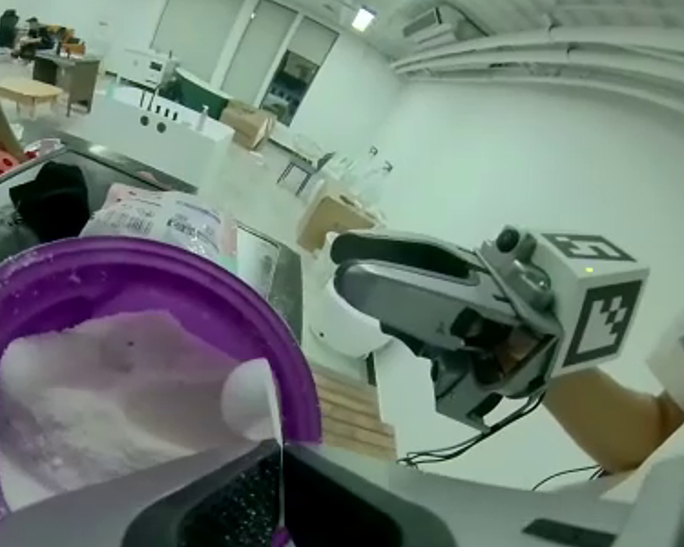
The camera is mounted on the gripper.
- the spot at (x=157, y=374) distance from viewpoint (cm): 13
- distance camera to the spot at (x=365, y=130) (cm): 510
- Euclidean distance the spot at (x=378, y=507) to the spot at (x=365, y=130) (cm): 577
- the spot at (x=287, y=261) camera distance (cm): 50
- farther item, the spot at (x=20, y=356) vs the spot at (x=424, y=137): spot at (x=424, y=137)
